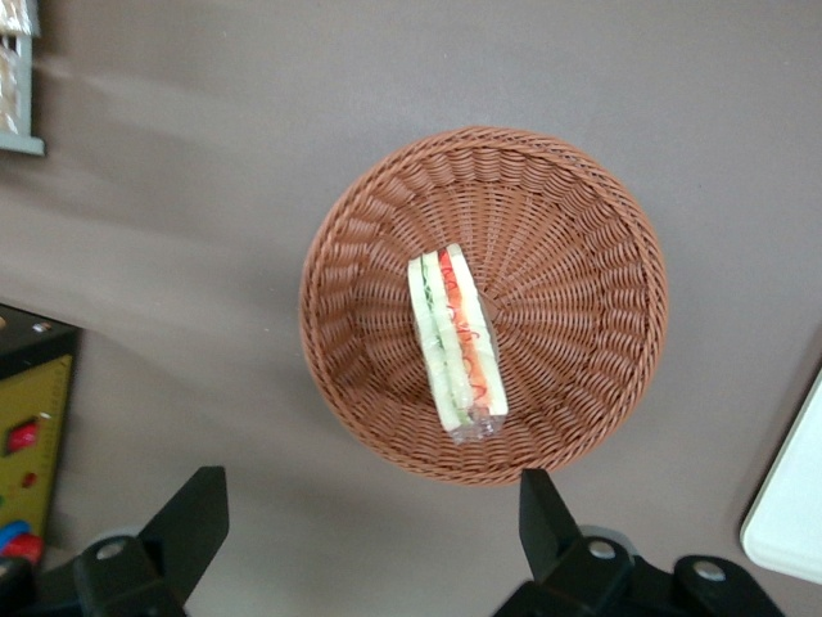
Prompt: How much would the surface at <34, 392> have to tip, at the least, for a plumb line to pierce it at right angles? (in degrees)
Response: 88 degrees

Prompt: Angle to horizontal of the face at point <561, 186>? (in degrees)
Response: 65 degrees

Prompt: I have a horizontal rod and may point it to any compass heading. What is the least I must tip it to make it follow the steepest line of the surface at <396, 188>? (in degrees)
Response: 61 degrees

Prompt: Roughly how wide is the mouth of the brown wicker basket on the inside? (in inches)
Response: 10.7 inches

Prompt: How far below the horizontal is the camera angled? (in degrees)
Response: 79 degrees

